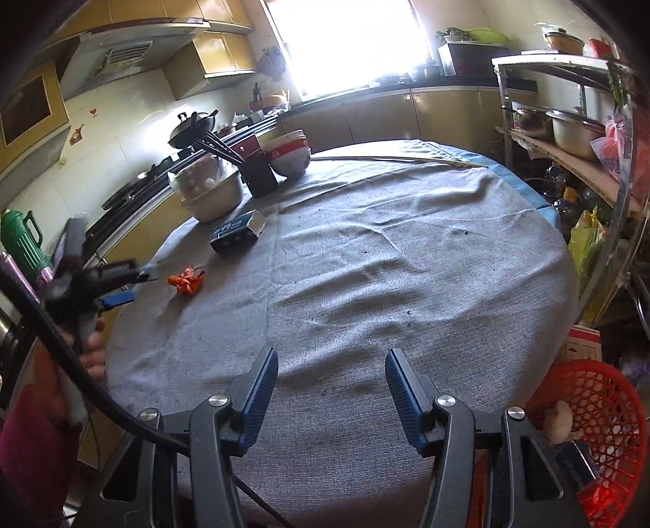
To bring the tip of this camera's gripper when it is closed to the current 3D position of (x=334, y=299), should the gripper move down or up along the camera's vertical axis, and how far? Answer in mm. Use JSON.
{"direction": "up", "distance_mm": 23}

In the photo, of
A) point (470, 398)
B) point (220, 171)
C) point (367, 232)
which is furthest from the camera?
point (220, 171)

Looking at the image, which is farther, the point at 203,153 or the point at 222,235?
the point at 203,153

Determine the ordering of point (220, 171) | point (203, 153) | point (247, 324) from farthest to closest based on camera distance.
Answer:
point (203, 153) > point (220, 171) > point (247, 324)

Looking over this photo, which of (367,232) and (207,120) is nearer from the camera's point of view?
(367,232)

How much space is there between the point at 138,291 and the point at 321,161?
0.589 meters

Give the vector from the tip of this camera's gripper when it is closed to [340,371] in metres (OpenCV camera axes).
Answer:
(0.008, 0.031, 0.062)

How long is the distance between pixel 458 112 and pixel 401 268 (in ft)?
4.820

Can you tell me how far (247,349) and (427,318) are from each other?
175 millimetres

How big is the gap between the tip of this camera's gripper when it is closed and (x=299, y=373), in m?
0.085

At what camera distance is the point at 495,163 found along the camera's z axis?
0.379 meters

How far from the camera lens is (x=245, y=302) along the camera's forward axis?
29.3 centimetres

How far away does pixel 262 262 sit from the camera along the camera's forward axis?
13.67 inches

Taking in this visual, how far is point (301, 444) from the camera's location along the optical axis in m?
0.156

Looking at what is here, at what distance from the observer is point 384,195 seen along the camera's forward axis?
0.382m

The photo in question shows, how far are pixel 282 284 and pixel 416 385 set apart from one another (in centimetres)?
23.0

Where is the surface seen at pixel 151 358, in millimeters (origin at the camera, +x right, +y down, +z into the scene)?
(-247, 100, 273)

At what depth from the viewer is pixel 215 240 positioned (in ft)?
1.256

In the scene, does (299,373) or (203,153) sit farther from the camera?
(203,153)

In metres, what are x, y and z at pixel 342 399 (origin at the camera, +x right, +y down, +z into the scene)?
(0.010, 0.085, 0.174)

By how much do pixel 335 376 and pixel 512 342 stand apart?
5.68 inches

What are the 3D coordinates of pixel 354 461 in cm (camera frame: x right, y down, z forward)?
(1.7, 11.7, 13.7)

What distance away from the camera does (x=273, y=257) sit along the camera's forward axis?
13.62 inches

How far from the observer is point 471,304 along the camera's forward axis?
7.45 inches

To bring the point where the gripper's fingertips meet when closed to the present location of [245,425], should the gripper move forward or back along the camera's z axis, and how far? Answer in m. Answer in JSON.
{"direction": "back", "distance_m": 0.059}

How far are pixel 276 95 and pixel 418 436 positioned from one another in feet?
7.130

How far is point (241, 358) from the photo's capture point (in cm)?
23.2
